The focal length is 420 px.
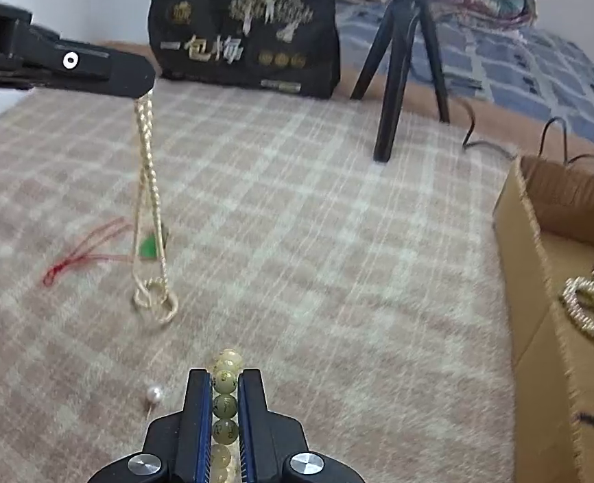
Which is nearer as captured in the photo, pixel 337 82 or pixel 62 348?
pixel 62 348

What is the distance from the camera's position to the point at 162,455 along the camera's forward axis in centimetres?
7.5

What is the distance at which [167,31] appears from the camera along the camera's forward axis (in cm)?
46.8

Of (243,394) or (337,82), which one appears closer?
(243,394)

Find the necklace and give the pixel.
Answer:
(151, 202)

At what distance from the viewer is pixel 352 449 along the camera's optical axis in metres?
0.19

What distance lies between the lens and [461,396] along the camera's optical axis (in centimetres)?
21.6

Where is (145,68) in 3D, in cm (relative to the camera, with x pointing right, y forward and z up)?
(-5.5, 14.6, 6.8)

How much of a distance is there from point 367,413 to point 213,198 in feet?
0.66

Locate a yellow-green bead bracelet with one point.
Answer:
[224,401]

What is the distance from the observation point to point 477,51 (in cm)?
77.8

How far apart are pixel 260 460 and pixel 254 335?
0.17 metres

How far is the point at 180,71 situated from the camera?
1.632 feet

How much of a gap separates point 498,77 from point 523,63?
18.3cm

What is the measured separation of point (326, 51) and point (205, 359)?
364 mm

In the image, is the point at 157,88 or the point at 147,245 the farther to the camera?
the point at 157,88

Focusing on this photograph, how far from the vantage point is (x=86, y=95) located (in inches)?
18.98

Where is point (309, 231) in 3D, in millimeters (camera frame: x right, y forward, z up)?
(9, 307, 7)

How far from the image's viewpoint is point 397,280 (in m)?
0.28
